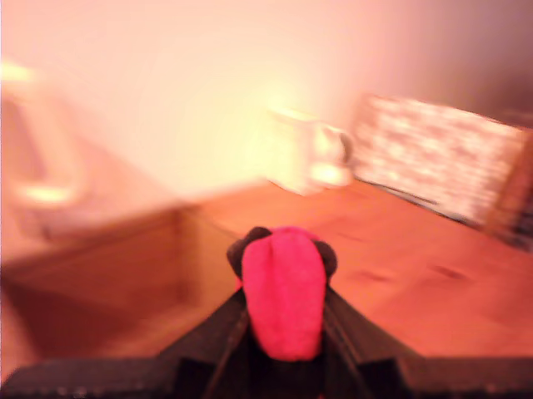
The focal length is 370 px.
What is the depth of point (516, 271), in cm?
54.8
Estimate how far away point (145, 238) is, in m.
0.28
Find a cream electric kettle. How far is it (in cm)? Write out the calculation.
Location: (37, 139)
Opposite edges: (43, 78), (44, 210)
Span in the image = √((44 − 43)² + (210 − 78)²) = 132 px
True span ≈ 14.4 cm
Depth = focal length × true span / span in the image = 370 × 14.4 / 132 = 40.4 cm
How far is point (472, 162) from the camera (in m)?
0.68
